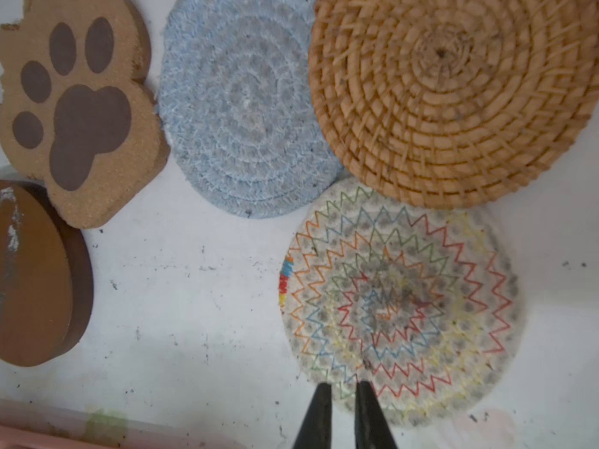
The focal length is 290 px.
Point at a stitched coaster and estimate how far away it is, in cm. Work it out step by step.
Pixel: (402, 304)
Edge pixels: (279, 278), (520, 336)
Span in the image = sqrt((520 - 279)**2 + (336 - 278)**2) = 248 px
Real span ~ 10.7 cm
Depth = focal length * real span / span in the image = 290 * 10.7 / 248 = 12.5 cm
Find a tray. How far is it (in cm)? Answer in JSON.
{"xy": [70, 447], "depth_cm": 17.8}
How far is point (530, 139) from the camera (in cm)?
10.5
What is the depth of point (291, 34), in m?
0.12
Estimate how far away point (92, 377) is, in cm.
18.5
